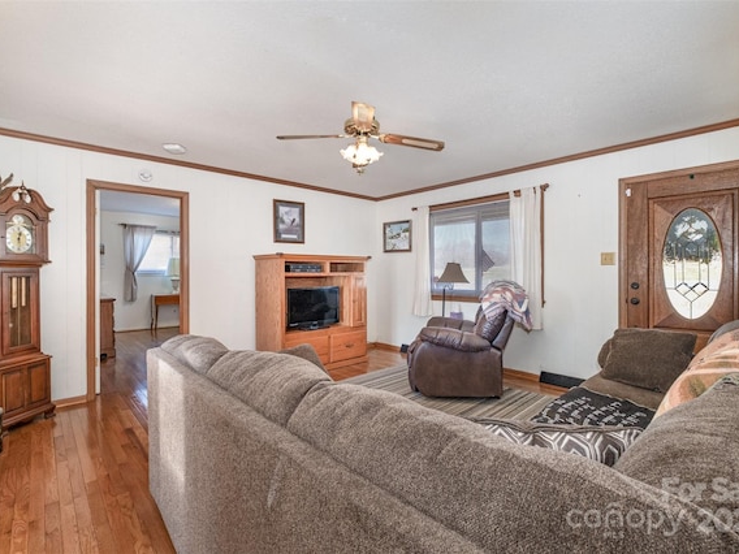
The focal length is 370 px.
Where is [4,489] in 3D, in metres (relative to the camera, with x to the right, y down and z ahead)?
(-2.02, 1.18, 2.10)

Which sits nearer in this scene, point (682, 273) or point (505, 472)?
point (505, 472)

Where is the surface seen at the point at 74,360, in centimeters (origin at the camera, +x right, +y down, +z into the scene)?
(-272, 77, 348)

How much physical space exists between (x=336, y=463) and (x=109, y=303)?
18.2 feet

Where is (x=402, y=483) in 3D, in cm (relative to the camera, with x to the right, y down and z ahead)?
(6, 35, 62)

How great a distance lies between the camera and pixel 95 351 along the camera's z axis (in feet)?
11.9

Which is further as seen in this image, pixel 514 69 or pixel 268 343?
pixel 268 343

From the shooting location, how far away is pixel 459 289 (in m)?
4.80

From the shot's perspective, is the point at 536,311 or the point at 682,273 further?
the point at 536,311

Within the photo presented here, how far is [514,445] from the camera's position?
600 millimetres

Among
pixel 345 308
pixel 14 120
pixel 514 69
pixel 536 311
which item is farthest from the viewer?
pixel 345 308

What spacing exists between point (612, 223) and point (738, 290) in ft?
3.53

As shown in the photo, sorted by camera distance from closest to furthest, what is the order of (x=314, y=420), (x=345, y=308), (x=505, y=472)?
(x=505, y=472) < (x=314, y=420) < (x=345, y=308)

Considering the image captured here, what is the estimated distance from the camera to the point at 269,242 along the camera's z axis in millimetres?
4742

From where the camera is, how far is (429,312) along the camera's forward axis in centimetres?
507

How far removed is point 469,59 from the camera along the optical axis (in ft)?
6.70

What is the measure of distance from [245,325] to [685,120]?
15.4ft

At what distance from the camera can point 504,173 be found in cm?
425

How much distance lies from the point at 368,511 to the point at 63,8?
2.40 m

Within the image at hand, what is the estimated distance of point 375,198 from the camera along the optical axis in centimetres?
580

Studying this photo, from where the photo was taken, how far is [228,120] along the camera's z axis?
9.47ft

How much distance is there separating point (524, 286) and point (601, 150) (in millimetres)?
1525

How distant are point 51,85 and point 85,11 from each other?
96cm
